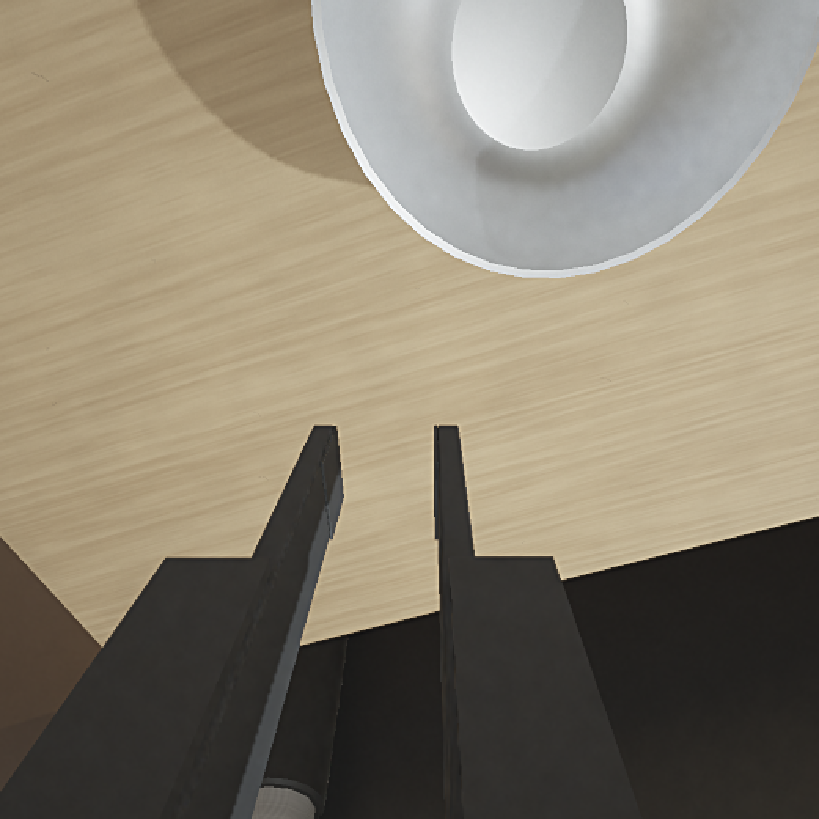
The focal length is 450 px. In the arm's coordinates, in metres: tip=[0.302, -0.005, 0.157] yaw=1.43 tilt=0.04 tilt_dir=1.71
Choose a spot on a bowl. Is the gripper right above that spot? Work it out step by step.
Bowl: pixel (561, 93)
Spot straight below the gripper: (399, 316)
Error right in the picture ≈ 0.074 m
Error up in the picture ≈ 0.098 m
Picture right, in the arm's axes = (cos(yaw), sin(yaw)) = (cos(1.43), sin(1.43)) = (0.140, 0.990)
Picture up, in the arm's axes = (-sin(yaw), cos(yaw)) = (-0.990, 0.140)
Move = error right · picture right + error up · picture up = 0.074 · (0.140, 0.990) + 0.098 · (-0.990, 0.140) = (-0.087, 0.087) m
New position = tip + move = (0.302, -0.005) + (-0.087, 0.087) = (0.215, 0.082) m
Distance to move = √((-0.087)² + 0.087²) = 0.123 m
Lined up (within 0.02 m)? 0.123 ≥ 0.02, so no
